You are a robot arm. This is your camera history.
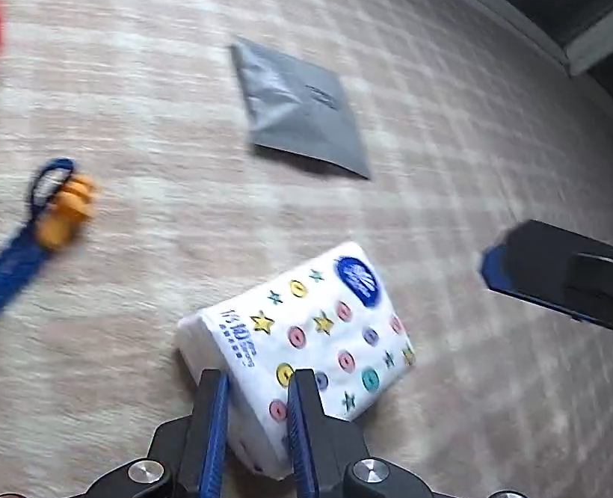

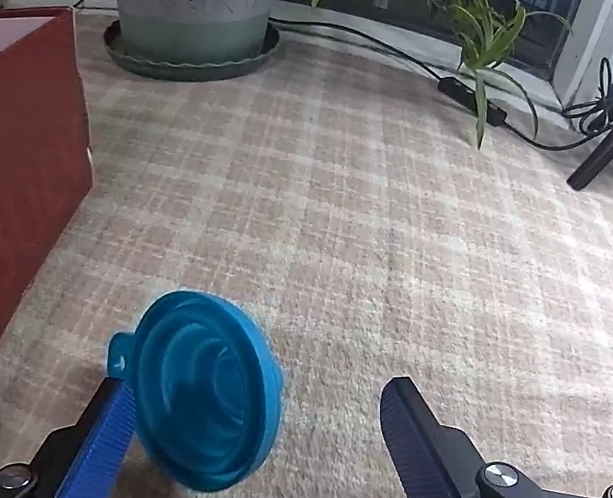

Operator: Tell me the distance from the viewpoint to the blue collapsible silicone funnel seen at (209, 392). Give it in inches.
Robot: 5.9
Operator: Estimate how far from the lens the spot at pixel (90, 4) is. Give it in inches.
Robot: 16.3
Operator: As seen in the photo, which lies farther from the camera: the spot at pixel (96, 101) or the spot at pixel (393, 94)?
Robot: spot at pixel (393, 94)
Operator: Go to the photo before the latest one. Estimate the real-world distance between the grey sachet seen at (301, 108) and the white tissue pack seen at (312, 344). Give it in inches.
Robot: 4.5
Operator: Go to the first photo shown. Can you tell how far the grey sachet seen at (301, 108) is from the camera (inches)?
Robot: 8.0
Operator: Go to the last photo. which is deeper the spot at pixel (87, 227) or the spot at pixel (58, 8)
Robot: spot at pixel (87, 227)
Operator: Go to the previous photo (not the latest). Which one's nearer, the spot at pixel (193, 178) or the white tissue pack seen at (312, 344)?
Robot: white tissue pack seen at (312, 344)
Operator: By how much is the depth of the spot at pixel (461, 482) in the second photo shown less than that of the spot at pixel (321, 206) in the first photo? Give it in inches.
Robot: 5.3
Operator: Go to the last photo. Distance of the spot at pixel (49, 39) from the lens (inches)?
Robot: 5.8
